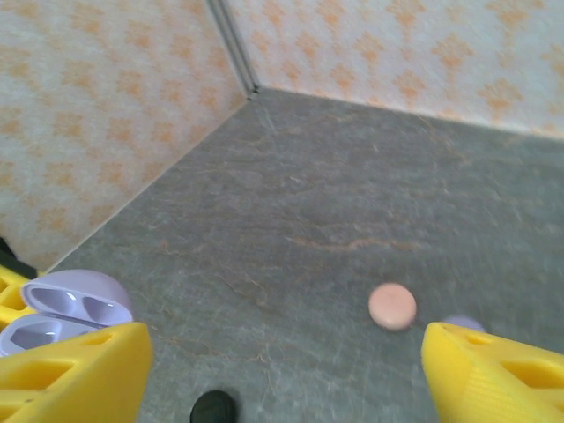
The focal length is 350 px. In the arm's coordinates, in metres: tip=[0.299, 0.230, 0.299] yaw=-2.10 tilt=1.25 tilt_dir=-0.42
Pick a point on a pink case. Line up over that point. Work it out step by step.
Pink case: pixel (392, 306)
Where the gripper would land: below the image
Gap right in the image ≈ 0.033 m
Gap up in the image ≈ 0.140 m
Image right, in the arm's axes = (cos(yaw), sin(yaw)) = (cos(-2.10), sin(-2.10)) = (-0.505, -0.863)
Image up, in the arm's axes = (-sin(yaw), cos(yaw)) = (0.863, -0.505)
Move = gap right × image right + gap up × image up = 0.033 × (-0.505, -0.863) + 0.140 × (0.863, -0.505) = (0.104, -0.099) m
Goal = tip + move = (0.299, 0.230) + (0.104, -0.099) = (0.403, 0.131) m
Distance to move = √(0.104² + (-0.099)²) = 0.144 m
Already lined up (within 0.02 m)? 0.144 ≥ 0.02, so no
